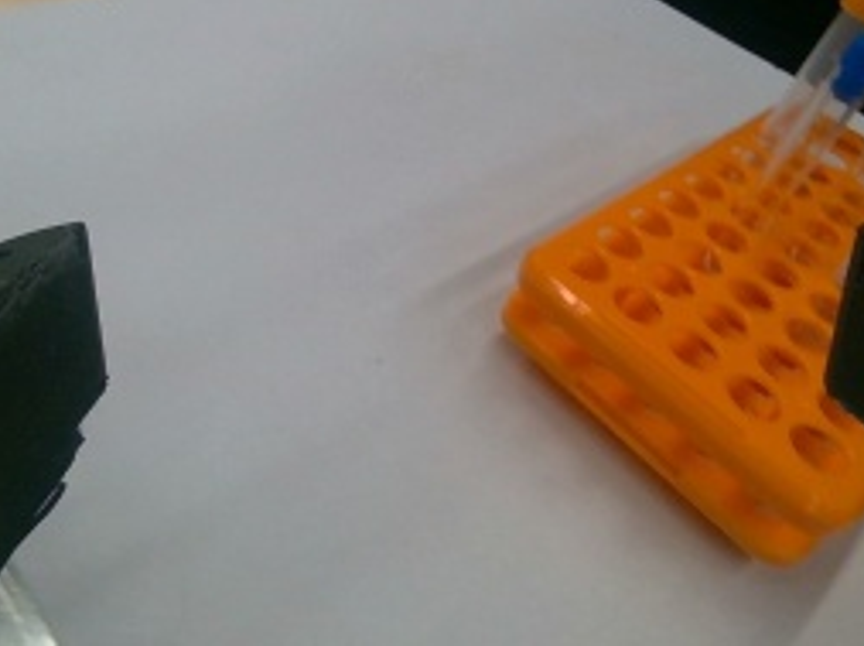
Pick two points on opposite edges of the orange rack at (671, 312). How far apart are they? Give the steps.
Actual size ≈ 14.4 cm
Opposite edges: (654, 180), (854, 522)
Apparent size = √((854 − 654)² + (522 − 180)²) = 396 px
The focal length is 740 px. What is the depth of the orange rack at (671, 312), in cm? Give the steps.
Distance = focal length × actual size ÷ apparent size = 740 × 14.4 ÷ 396 = 26.9 cm
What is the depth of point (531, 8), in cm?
52.8
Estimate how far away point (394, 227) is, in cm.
32.7
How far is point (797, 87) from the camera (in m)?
0.328
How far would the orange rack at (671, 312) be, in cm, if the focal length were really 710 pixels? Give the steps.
Distance = focal length × actual size ÷ apparent size = 710 × 14.4 ÷ 396 = 25.8 cm
